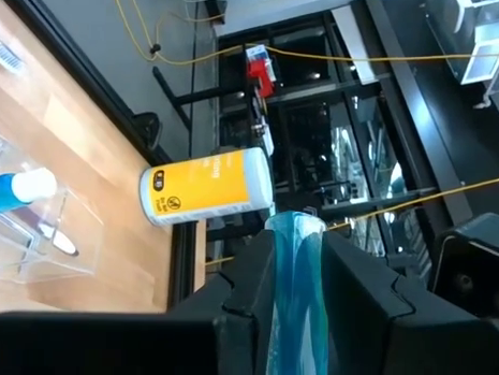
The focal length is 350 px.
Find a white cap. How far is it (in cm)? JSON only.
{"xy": [35, 185], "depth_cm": 26.3}
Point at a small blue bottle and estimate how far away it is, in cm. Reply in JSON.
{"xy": [14, 188], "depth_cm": 25.9}
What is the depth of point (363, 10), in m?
4.642
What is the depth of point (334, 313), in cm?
8.6
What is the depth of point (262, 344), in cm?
7.1
